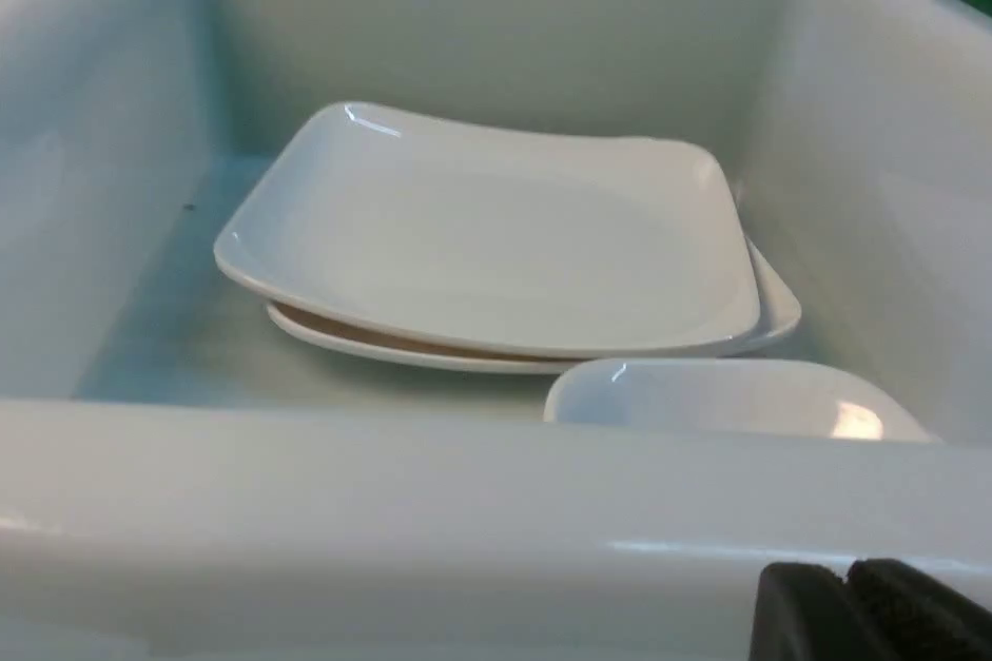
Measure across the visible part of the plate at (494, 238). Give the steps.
Real span ≈ 25.1 cm
Edges: (234, 214), (783, 282)
Span in pixels = √((783 − 234)² + (282 − 214)²) = 553 px
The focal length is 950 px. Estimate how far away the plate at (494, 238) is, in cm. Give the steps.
Depth = focal length × real span ÷ span in pixels = 950 × 25.1 ÷ 553 = 43.1 cm
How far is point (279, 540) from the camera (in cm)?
13.0
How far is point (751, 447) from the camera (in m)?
0.146
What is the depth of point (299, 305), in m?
0.368
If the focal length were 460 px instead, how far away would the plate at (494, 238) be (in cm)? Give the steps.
Depth = focal length × real span ÷ span in pixels = 460 × 25.1 ÷ 553 = 20.9 cm
